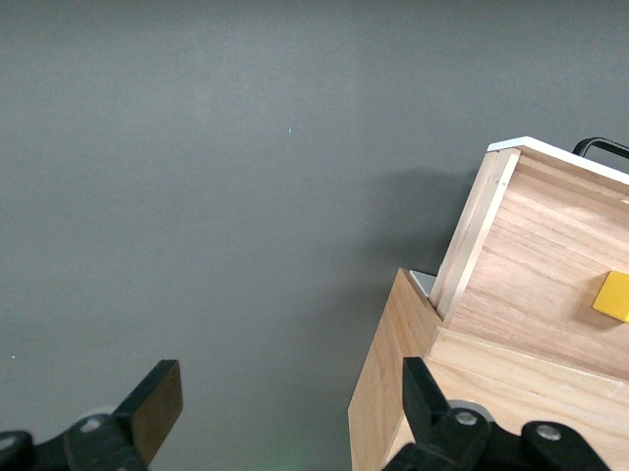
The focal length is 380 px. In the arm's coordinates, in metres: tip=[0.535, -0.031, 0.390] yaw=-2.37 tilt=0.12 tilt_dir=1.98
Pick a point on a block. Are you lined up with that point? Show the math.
Block: pixel (612, 299)
Spot straight below the gripper: (321, 228)
Offset right in the image ≈ 0.338 m
Offset up in the image ≈ -0.067 m
Image right, in the arm's axes = (cos(yaw), sin(yaw)) = (cos(-2.37), sin(-2.37)) = (-0.717, -0.697)
Image up, in the arm's axes = (-sin(yaw), cos(yaw)) = (0.697, -0.717)
Move = offset right · image right + offset up · image up = 0.338 · (-0.717, -0.697) + (-0.067) · (0.697, -0.717) = (-0.289, -0.188) m
New position = tip + move = (0.535, -0.031) + (-0.289, -0.188) = (0.246, -0.219) m
Length of the move = √((-0.289)² + (-0.188)²) = 0.345 m
Lined up (within 0.02 m)? 0.345 ≥ 0.02, so no
